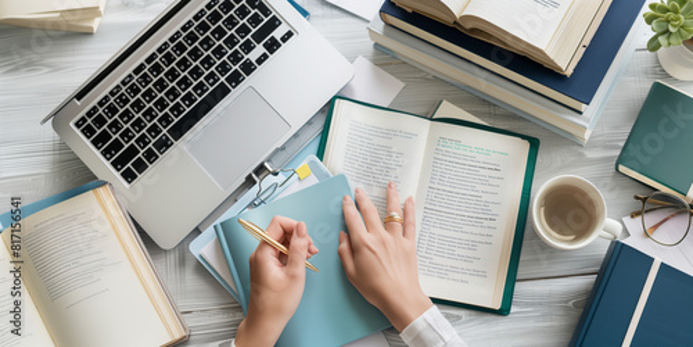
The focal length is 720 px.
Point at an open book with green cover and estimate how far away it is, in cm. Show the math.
Pixel: (442, 192)
Edge pixels: (337, 97), (514, 264)
Size in the image = √((514 - 337)² + (264 - 97)²) = 243 px
Real size ≈ 27.4 cm
Depth = focal length · real size / size in the image = 720 · 27.4 / 243 = 81.2 cm
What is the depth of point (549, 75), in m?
0.74
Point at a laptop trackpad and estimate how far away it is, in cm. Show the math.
Pixel: (237, 138)
Edge pixels: (205, 170), (270, 106)
Size in the image = √((270 - 205)² + (170 - 106)²) = 91 px
Real size ≈ 10.0 cm
Depth = focal length · real size / size in the image = 720 · 10.0 / 91 = 79.1 cm
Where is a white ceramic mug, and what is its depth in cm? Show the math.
Pixel: (571, 214)
Edge pixels: (534, 199), (620, 232)
Size in the image = √((620 - 534)² + (232 - 199)²) = 92 px
Real size ≈ 10.0 cm
Depth = focal length · real size / size in the image = 720 · 10.0 / 92 = 78.3 cm
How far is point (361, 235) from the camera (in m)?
0.77
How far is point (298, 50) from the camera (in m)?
0.80
